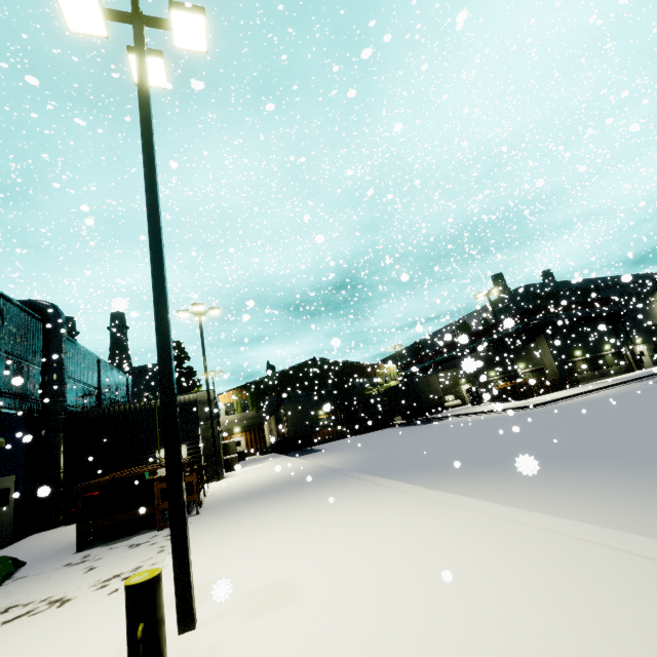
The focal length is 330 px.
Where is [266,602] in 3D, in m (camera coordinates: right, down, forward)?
(-0.73, 3.22, 3.86)

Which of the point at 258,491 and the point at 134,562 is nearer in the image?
the point at 134,562

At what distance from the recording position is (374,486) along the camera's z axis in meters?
8.59

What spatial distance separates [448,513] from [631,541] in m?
2.49

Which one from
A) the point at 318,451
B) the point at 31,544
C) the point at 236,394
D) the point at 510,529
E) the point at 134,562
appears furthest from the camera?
the point at 236,394

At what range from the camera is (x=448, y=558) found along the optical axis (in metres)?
3.94

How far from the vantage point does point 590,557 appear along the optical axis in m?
3.30

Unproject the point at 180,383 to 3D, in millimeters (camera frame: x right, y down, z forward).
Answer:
(-16736, 6196, 37062)

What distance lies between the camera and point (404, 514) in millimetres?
5824

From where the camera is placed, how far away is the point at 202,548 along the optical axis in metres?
6.45

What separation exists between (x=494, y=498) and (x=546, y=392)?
29.8 metres

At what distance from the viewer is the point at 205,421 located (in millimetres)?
18688

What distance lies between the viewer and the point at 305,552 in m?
5.10

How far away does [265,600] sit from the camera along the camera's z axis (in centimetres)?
392

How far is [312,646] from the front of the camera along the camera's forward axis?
115 inches

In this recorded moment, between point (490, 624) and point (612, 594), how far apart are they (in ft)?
3.49

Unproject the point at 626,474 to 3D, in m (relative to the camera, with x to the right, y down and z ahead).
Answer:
(5.63, 2.76, 6.20)

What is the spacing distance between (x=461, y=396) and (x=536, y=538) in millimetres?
44565

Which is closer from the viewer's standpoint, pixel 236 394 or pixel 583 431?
pixel 583 431

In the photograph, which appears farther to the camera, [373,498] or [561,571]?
[373,498]

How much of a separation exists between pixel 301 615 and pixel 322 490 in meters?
6.28

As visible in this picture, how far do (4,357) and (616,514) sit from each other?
68.1 ft

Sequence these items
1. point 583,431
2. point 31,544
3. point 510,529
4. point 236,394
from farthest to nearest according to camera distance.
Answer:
point 236,394 → point 31,544 → point 583,431 → point 510,529
